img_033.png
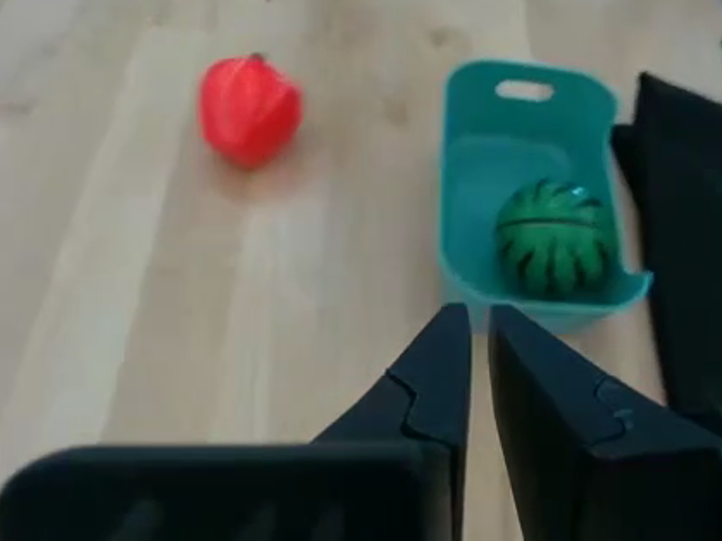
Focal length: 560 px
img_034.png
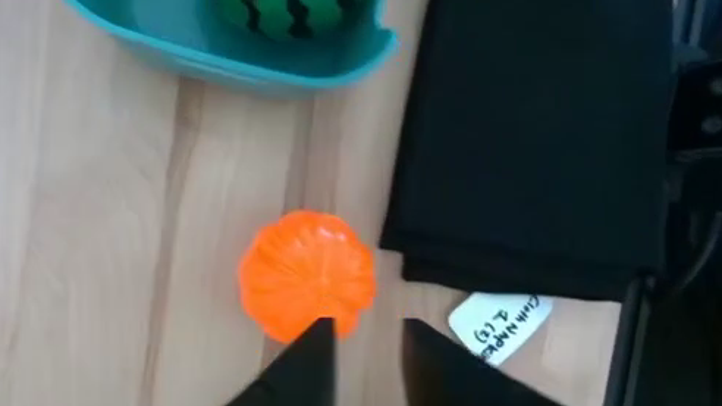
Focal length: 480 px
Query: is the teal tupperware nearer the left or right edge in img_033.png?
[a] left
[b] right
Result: b
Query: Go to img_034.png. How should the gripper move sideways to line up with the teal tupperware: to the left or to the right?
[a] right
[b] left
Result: b
